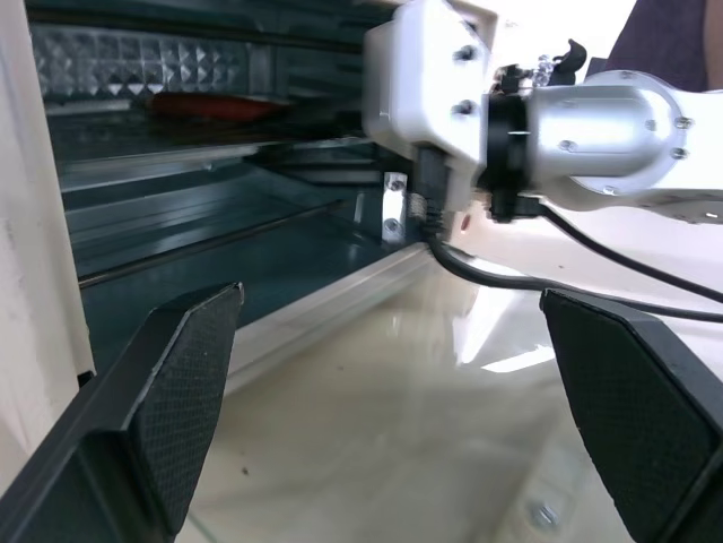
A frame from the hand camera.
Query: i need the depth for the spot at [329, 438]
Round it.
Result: About 22 centimeters
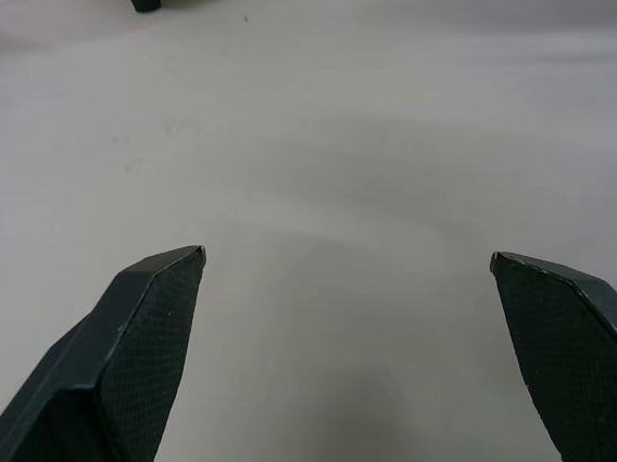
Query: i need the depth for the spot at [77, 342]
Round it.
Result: About 6 centimeters
